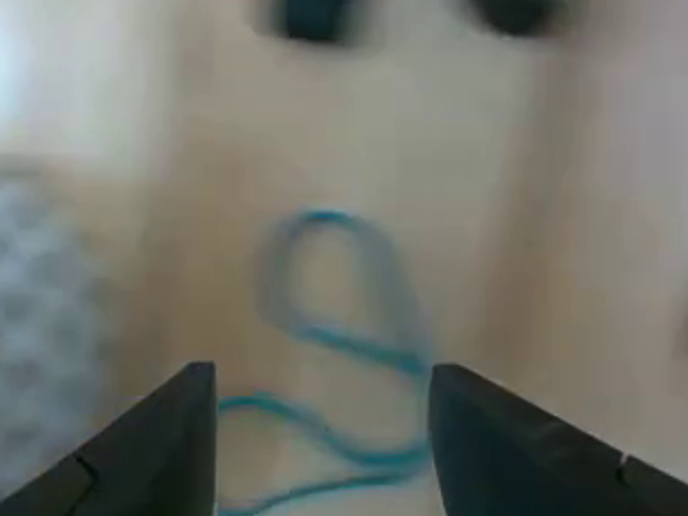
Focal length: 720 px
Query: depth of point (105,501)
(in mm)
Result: 62 millimetres
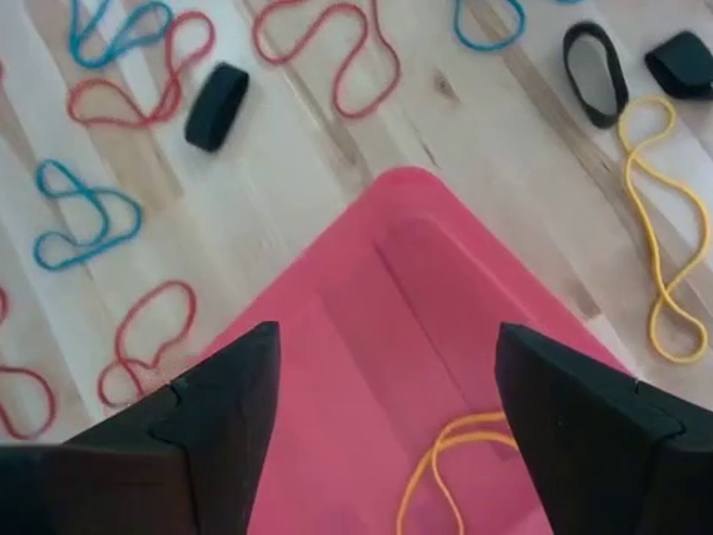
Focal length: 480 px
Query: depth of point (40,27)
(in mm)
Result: 347 millimetres
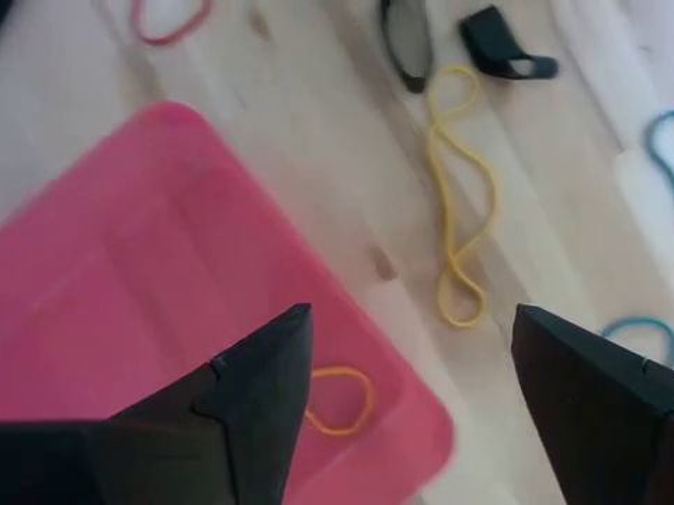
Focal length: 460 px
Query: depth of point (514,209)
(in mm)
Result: 243 millimetres
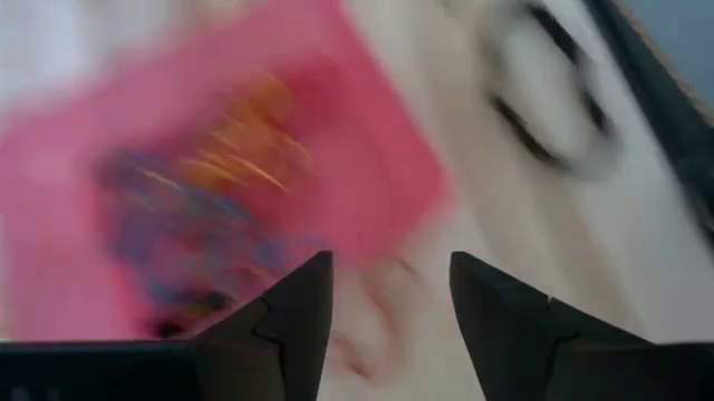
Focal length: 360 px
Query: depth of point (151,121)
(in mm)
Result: 291 millimetres
